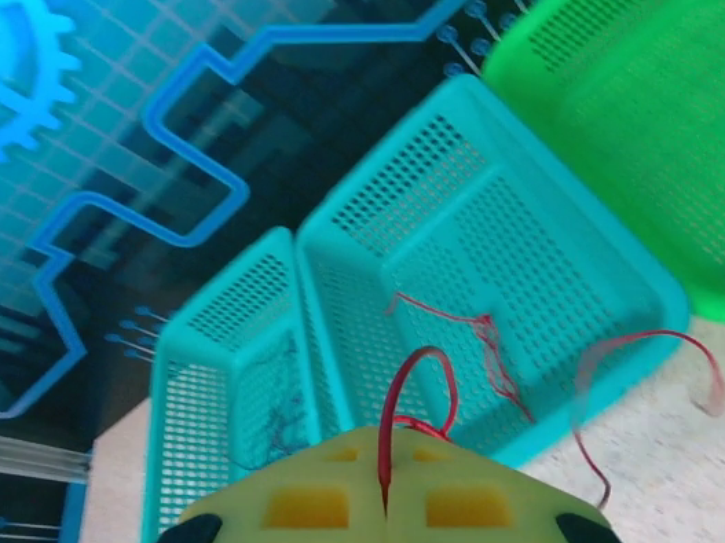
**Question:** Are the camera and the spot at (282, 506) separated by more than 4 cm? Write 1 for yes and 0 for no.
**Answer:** 1

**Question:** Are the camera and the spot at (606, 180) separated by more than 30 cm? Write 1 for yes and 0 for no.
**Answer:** 1

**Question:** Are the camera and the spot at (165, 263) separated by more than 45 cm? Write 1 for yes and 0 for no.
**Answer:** 1

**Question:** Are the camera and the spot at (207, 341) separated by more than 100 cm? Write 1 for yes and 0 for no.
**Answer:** 0

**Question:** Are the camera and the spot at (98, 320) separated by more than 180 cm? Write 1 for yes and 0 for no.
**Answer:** 0

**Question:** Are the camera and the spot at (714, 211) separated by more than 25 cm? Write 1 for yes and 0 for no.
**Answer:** 1

